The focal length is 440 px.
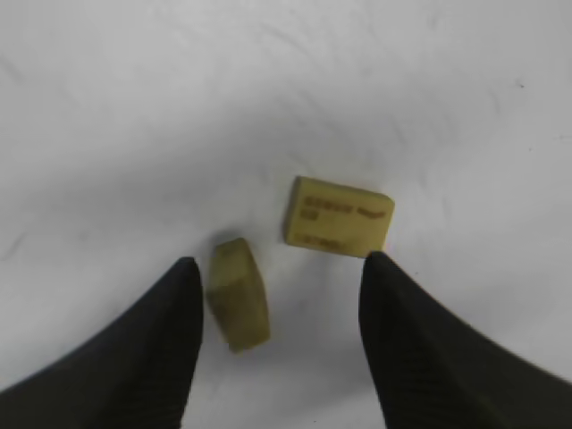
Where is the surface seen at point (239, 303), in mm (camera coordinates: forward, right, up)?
(119, -13, -29)

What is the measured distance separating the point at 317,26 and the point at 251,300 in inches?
3.18

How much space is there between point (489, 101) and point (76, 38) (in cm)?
12.4

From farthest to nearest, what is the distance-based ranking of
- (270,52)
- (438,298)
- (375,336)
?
(438,298) → (270,52) → (375,336)

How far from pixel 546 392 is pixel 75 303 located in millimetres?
134

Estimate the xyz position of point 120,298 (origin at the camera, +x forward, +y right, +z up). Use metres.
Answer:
(0.145, -0.055, -0.033)

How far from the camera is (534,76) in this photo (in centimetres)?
13.9

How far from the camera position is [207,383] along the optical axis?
157 mm

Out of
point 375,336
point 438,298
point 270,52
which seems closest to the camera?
point 375,336

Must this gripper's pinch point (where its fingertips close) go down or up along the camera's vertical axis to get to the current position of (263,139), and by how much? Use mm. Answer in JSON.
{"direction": "up", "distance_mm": 44}

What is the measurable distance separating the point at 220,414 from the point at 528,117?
147 mm

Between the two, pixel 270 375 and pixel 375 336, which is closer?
pixel 375 336

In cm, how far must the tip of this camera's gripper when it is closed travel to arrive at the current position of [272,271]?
2.7

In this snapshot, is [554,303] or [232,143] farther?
[554,303]

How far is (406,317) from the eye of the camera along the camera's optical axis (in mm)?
87

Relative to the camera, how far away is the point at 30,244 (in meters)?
0.14

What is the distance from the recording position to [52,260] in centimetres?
14.0

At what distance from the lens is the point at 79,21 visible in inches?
4.83

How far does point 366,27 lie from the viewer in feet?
0.43

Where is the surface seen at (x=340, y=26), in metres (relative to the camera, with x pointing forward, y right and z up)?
(0.129, 0.015, 0.050)

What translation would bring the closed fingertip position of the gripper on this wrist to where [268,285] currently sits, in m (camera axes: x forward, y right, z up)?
(0.028, -0.005, -0.004)

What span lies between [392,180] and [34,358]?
133mm

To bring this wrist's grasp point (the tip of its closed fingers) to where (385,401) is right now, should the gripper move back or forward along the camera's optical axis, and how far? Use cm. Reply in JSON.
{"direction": "back", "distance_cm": 1.9}

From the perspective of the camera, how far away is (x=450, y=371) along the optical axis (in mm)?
69

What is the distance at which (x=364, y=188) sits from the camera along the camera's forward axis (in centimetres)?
14.3

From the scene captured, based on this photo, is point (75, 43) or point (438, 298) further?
point (438, 298)
